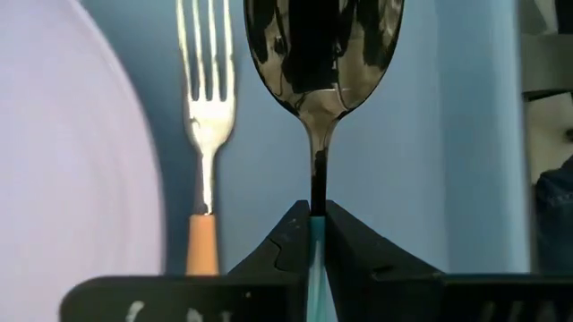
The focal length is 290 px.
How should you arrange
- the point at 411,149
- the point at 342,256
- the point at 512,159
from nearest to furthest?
the point at 342,256 < the point at 512,159 < the point at 411,149

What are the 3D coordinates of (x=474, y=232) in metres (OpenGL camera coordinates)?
(0.081, -0.030, -0.126)

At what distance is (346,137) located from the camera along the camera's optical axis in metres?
0.136

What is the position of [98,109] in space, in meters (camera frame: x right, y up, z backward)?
(-0.081, 0.023, -0.122)

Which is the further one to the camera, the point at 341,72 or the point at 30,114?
the point at 30,114

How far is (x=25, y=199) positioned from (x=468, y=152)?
19.8 centimetres

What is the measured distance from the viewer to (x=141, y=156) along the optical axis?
0.365 ft

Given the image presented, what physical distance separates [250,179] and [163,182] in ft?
0.133

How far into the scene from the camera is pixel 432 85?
0.442ft

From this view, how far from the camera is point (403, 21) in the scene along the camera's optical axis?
0.439 feet

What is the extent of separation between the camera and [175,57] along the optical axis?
13.4cm

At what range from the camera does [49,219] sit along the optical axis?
0.127 meters

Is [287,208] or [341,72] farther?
[287,208]

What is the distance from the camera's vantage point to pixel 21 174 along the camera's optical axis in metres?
0.128

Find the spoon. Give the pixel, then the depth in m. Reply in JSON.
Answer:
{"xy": [321, 48], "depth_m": 0.082}

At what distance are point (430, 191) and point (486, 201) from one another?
0.074 feet

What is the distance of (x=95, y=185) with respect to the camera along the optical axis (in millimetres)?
123
